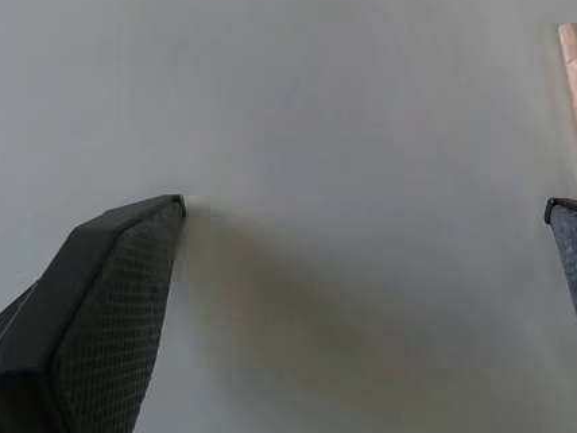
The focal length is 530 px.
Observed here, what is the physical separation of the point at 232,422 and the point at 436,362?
0.124 feet

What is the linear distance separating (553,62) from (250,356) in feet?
0.30

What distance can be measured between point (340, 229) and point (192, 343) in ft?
0.11

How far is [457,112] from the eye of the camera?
0.368 feet

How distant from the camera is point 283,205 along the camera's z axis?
10.7cm

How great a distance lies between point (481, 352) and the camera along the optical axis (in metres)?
0.10

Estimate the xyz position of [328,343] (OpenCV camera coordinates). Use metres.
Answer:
(0.007, 0.023, 0.101)

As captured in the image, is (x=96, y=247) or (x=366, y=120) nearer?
(x=96, y=247)

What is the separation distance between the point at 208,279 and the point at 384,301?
34 millimetres

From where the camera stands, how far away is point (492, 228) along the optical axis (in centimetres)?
10.6

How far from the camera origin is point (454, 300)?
0.10 m

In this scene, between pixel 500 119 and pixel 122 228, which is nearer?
pixel 122 228

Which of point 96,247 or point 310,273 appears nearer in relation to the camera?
point 96,247

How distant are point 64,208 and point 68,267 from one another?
0.04 m

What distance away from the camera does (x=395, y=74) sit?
0.11m

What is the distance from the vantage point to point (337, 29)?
117mm

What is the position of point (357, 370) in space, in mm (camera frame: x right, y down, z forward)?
(13, 28, 99)

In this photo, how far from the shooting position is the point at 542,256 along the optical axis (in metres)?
0.10

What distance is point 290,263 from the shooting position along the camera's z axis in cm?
10.4

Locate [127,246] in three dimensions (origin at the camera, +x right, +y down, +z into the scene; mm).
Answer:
(-22, 4, 76)

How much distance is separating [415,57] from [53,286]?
3.40 inches
